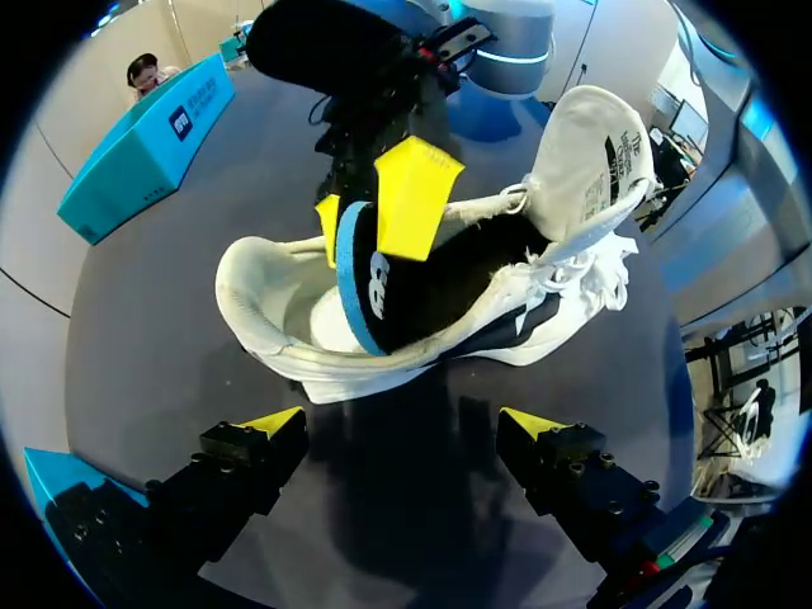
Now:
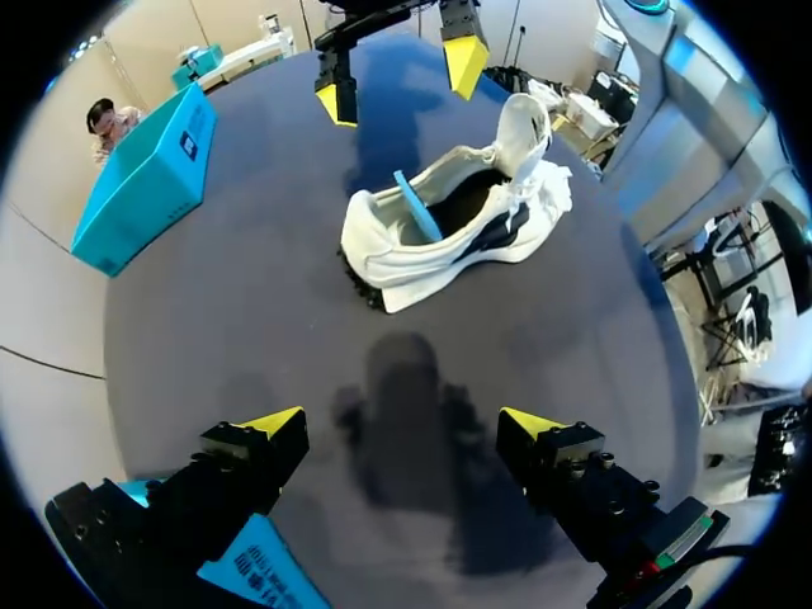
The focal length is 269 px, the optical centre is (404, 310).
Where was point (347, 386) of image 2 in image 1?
hidden
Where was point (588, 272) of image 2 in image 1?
[613, 387]
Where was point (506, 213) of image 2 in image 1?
[520, 309]
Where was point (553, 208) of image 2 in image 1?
[596, 296]
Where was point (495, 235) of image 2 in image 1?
[493, 338]
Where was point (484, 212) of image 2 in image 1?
[476, 312]
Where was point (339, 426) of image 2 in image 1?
hidden
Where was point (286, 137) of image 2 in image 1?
[283, 129]
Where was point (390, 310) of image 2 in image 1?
[316, 399]
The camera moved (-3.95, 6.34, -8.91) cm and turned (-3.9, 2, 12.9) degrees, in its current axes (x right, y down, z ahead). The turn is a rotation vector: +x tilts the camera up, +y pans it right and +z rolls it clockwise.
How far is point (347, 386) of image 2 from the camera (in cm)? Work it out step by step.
Same point in image 1: hidden, so can't triangulate
Depth by eye ≈ 25.3 cm
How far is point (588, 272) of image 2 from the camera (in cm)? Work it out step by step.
Same point in image 1: (613, 387)
Lens distortion: too large to triangulate
Depth by eye ≈ 28.3 cm
